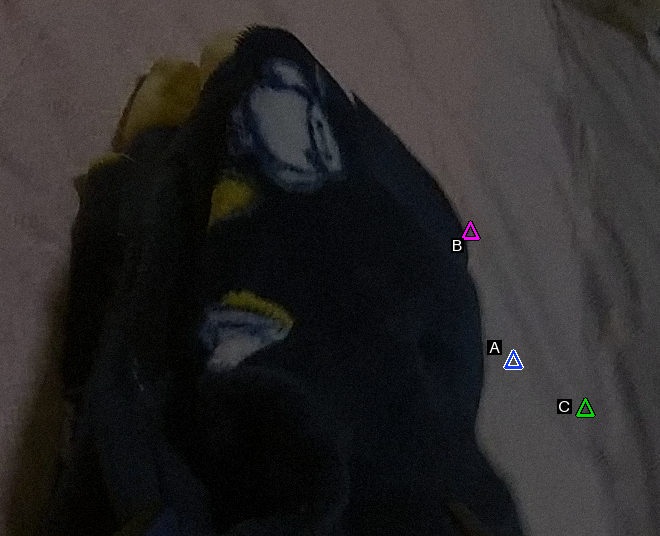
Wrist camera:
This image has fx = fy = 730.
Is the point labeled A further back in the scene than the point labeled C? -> No
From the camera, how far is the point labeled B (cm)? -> The distance between the lens and the point labeled B is 57.7 centimetres.
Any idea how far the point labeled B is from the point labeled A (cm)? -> The distance separating the point labeled B and the point labeled A is roughly 10.6 centimetres.
